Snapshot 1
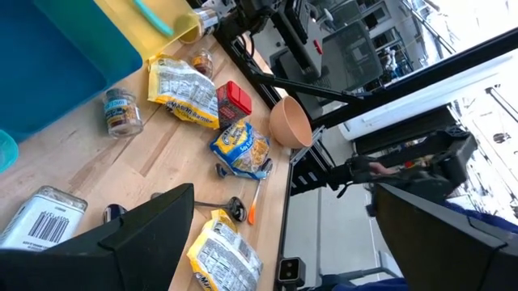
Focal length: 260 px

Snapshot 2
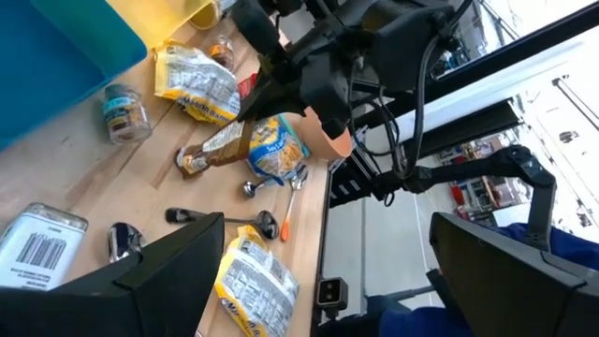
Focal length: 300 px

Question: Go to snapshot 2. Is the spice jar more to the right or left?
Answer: Left

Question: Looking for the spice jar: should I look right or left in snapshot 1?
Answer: Left

